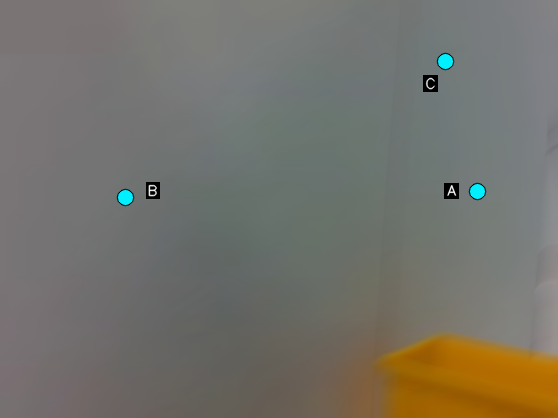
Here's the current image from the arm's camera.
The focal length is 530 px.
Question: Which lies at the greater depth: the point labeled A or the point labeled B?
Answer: The point labeled A is more distant.

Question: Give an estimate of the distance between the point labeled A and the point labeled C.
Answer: That's roughly 0.175 metres.

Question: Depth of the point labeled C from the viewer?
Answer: About 0.616 metres from the camera.

